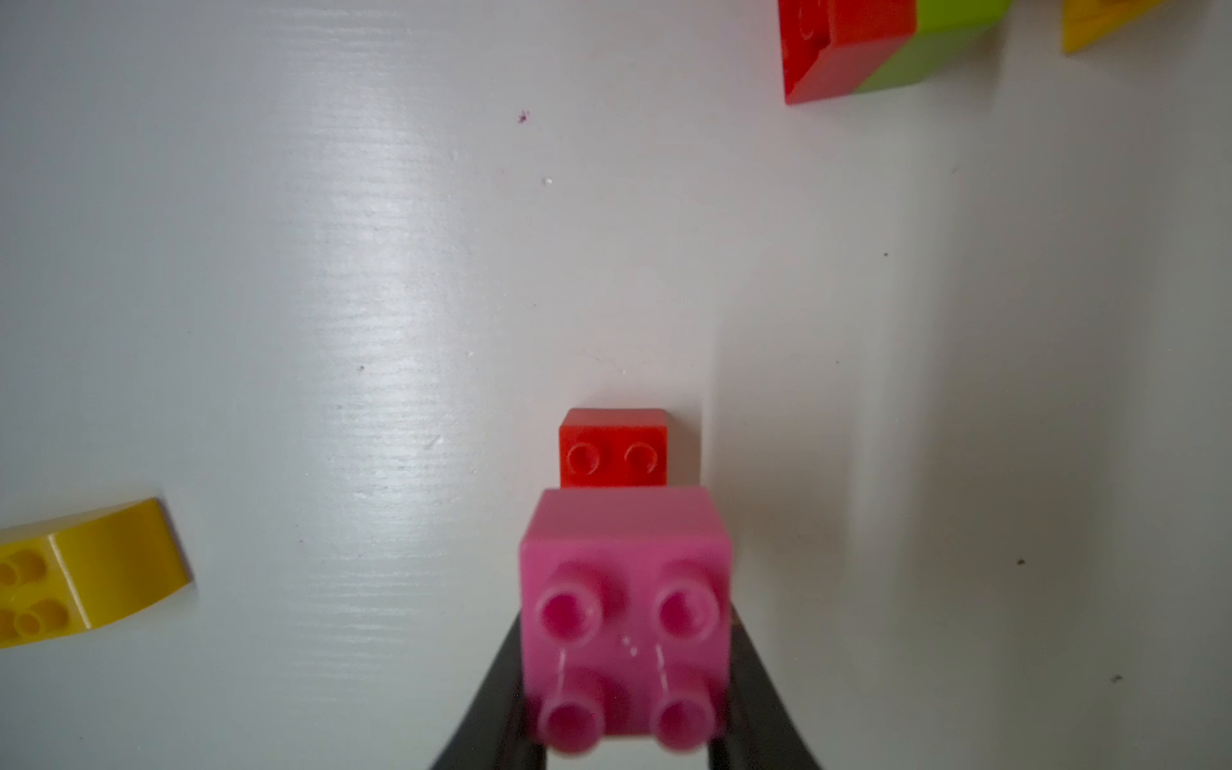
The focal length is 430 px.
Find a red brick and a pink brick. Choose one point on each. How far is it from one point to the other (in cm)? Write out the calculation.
Red brick: pixel (614, 448), depth ≈ 12.0 cm
Pink brick: pixel (626, 567), depth ≈ 6.5 cm
Gap in the image plane ≈ 0.9 cm
Depth gap = 12.0 − 6.5 = 5.5 cm
Straight-line distance = √(gap in the image plane² + depth gap²) = √(0.9² + 5.5²) = 5.6 cm
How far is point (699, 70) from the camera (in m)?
0.12
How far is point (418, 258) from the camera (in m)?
0.13
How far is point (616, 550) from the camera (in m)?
0.06
